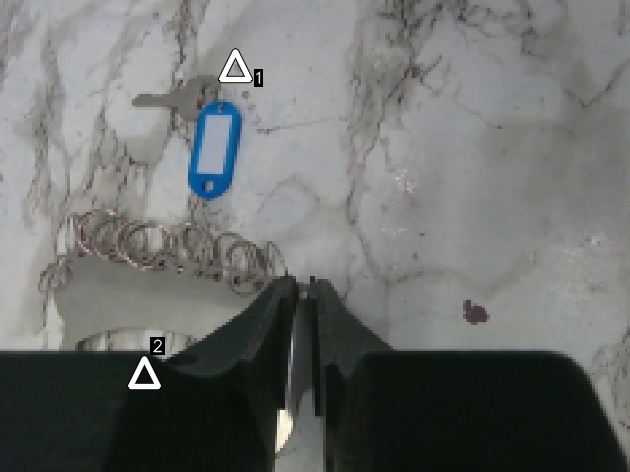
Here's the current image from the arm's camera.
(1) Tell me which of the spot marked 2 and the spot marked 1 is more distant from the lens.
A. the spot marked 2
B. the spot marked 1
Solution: B.
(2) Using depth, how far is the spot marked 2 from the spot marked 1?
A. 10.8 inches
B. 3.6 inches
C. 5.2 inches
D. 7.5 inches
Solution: D.
